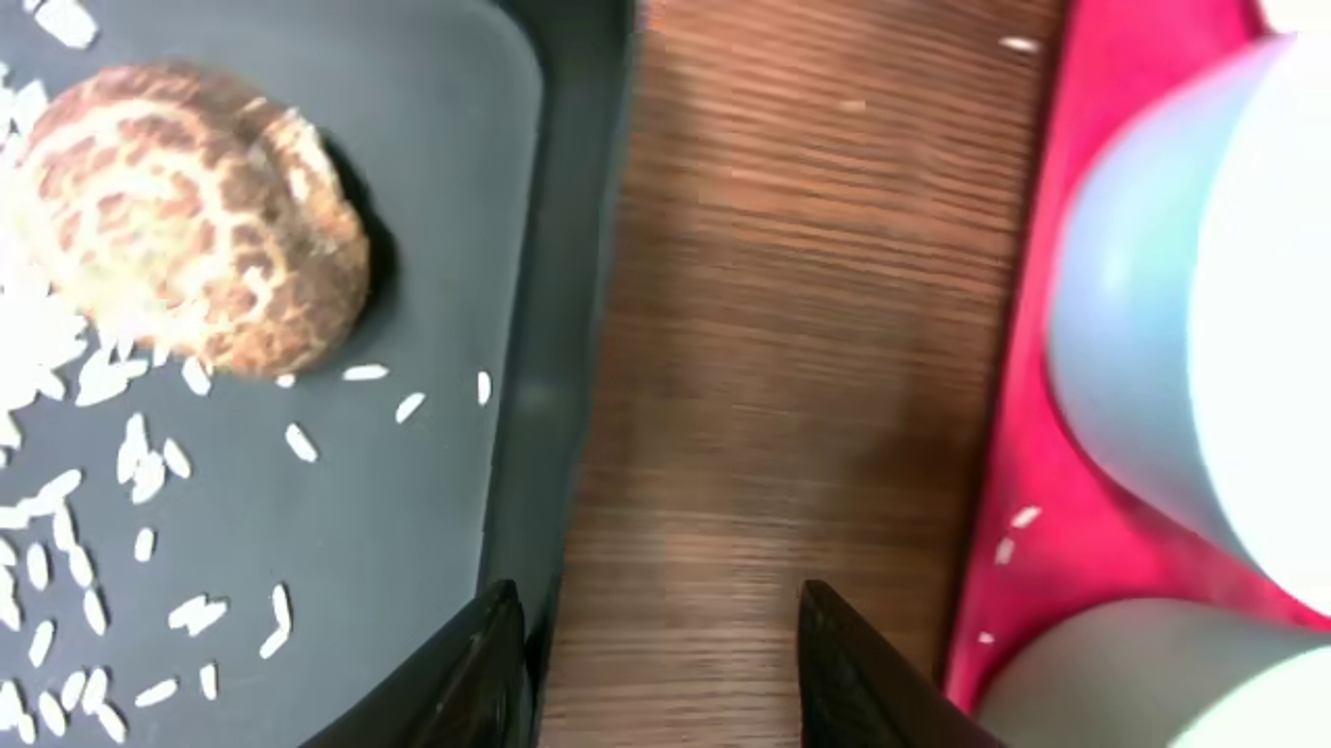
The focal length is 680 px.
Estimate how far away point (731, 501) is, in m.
0.14
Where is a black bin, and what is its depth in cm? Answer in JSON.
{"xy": [419, 312], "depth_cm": 12.3}
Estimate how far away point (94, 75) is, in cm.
9.8
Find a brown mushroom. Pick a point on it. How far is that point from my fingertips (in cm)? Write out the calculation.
Where the fingertips would meet: at (659, 614), depth: about 9.5 cm
Brown mushroom: at (190, 217), depth: about 9.5 cm
Forward = object depth - fingertip depth = 9.5 - 9.5 = 0.0 cm
Right of the fingertips: about -6.7 cm
Down from the fingertips: about -5.6 cm
Total distance = sqrt(forward^2 + right^2 + down^2) = sqrt(0.0^2 + (-6.7)^2 + (-5.6)^2) = 8.7 cm
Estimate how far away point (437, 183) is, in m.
0.12
